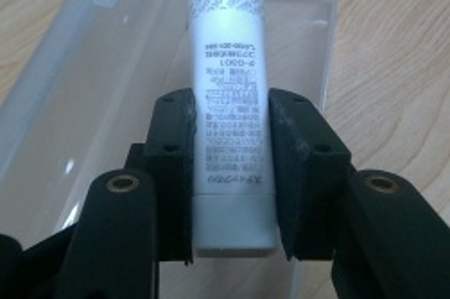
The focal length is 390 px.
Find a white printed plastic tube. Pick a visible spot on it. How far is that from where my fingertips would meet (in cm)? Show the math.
Where the fingertips would meet: at (226, 137), depth ≈ 11.4 cm
White printed plastic tube: at (233, 187), depth ≈ 9.0 cm
Forward = object depth - fingertip depth = 9.0 - 11.4 = -2.4 cm
Right of the fingertips ≈ 0.0 cm
Down from the fingertips ≈ 1.0 cm
Straight-line distance = √(forward² + right² + down²) = √((-2.4)² + 0.0² + 1.0²) = 2.6 cm
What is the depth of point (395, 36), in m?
0.16
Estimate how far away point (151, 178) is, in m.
0.08
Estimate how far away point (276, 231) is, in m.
0.09
